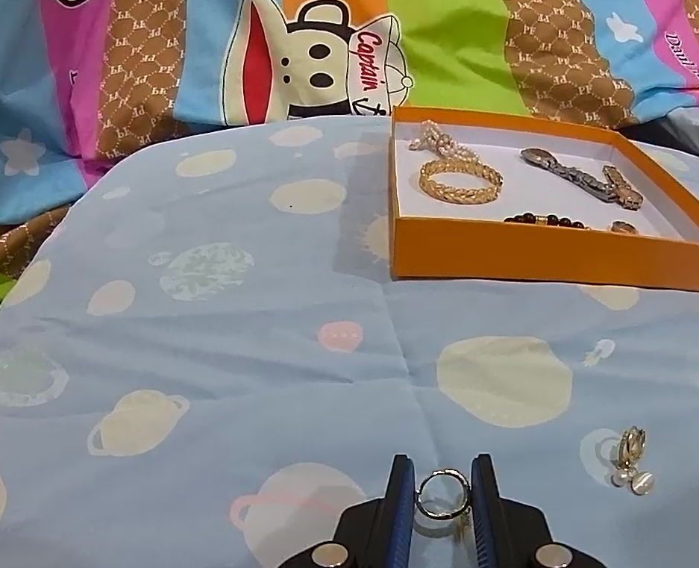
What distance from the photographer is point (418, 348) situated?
0.184 metres

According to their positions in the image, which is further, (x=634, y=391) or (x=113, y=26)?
(x=113, y=26)

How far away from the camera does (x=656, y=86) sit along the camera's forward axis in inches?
18.42

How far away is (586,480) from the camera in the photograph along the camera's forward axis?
0.426ft

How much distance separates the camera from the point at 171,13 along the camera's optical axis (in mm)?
463

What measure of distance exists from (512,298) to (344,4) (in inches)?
17.21

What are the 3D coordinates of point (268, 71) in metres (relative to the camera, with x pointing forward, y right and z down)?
(0.467, -0.098, -0.235)

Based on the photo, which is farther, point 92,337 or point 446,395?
point 92,337

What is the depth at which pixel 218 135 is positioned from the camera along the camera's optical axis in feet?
1.352

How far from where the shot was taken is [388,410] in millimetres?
161

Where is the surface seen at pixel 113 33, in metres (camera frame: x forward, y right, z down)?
(0.465, -0.314, -0.323)

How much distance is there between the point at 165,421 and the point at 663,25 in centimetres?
82.3

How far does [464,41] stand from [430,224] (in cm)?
41.9

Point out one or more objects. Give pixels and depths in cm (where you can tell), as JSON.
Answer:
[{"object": "pale blue planet-print cloth", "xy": [218, 387], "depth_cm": 17.4}, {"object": "gold hoop earring", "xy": [442, 495]}, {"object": "open orange box", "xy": [561, 256], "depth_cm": 20.6}, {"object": "pearl earring", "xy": [632, 461], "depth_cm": 13.1}]

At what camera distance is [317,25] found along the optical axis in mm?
461

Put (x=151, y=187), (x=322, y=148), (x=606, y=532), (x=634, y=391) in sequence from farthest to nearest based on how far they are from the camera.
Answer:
(x=322, y=148) → (x=151, y=187) → (x=634, y=391) → (x=606, y=532)

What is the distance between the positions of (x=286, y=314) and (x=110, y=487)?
106 millimetres

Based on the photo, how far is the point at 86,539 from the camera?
0.122 meters
